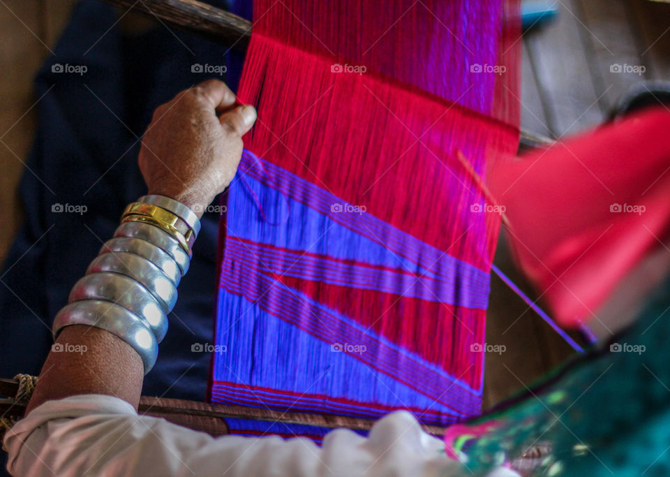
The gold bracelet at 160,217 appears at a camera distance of 686 millimetres.
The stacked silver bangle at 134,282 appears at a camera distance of 643 millimetres.
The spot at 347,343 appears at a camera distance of 847 millimetres.
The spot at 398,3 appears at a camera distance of 838 millimetres.
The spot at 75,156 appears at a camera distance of 969 millimetres.
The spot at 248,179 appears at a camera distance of 794 millimetres.
